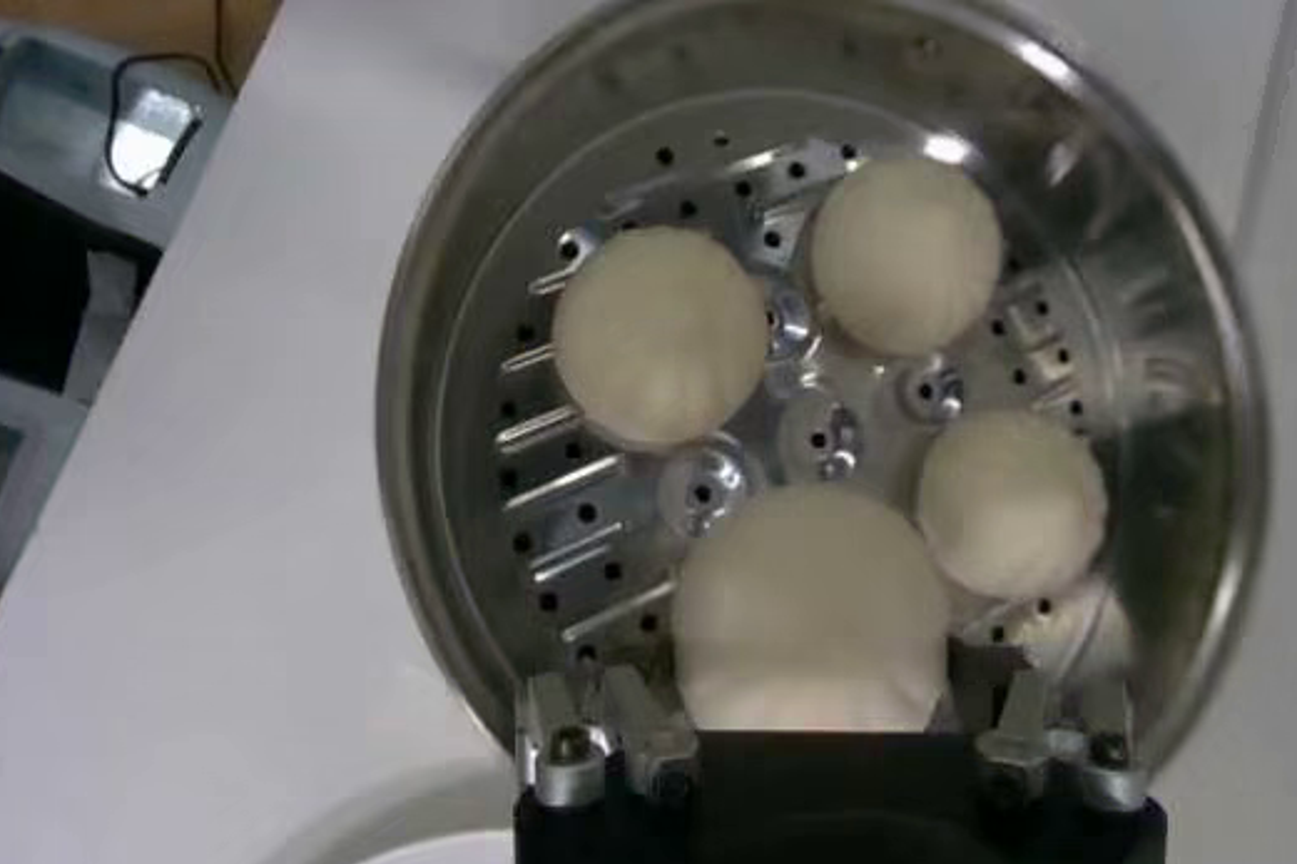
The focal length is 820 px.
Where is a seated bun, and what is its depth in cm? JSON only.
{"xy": [1011, 501], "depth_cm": 29.1}
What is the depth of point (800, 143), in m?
0.331
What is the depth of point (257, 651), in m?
0.394
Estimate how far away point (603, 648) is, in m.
0.292
